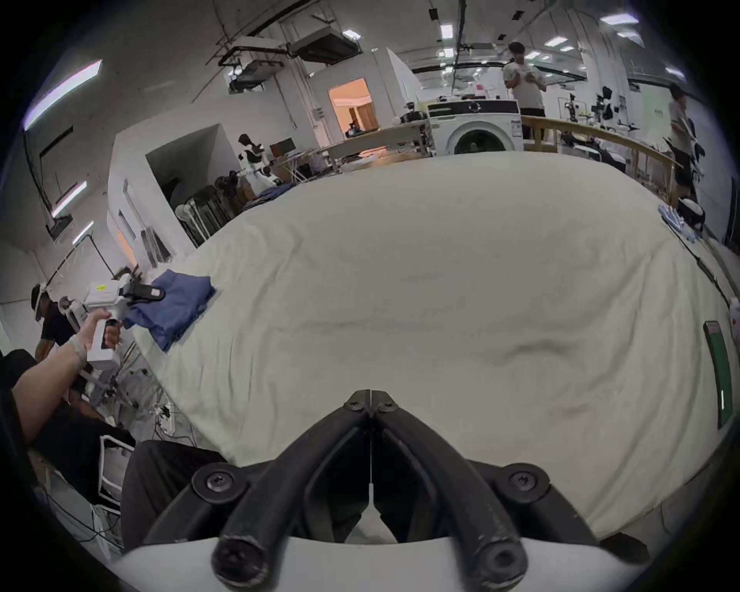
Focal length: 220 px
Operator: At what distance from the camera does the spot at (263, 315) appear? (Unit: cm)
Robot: Close to 29.1cm.
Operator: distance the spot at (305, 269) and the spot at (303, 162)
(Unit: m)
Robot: 5.855m
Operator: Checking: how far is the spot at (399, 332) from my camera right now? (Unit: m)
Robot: Its depth is about 0.208m.
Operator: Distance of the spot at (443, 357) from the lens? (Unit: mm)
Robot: About 174mm.
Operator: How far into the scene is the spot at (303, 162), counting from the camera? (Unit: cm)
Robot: Roughly 482.7cm.
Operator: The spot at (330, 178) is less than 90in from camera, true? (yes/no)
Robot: Yes.
